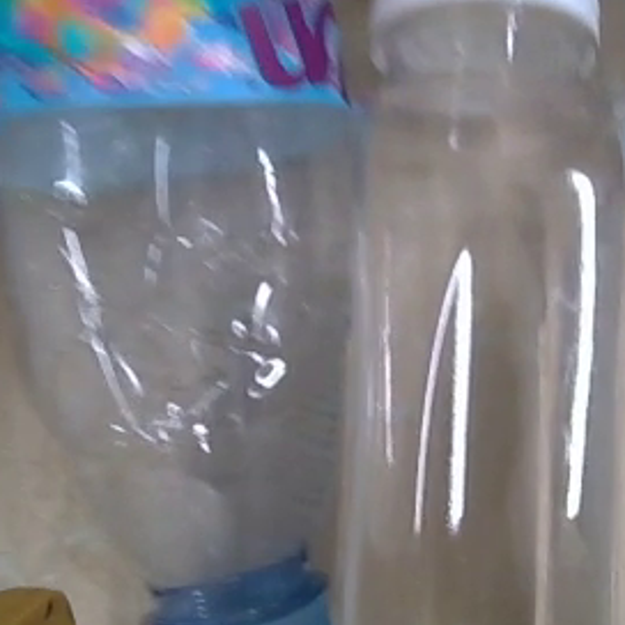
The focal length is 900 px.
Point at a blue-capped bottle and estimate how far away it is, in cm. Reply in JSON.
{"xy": [145, 113], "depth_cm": 14.3}
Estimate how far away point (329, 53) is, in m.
0.16
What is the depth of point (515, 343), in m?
0.16
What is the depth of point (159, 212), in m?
0.15
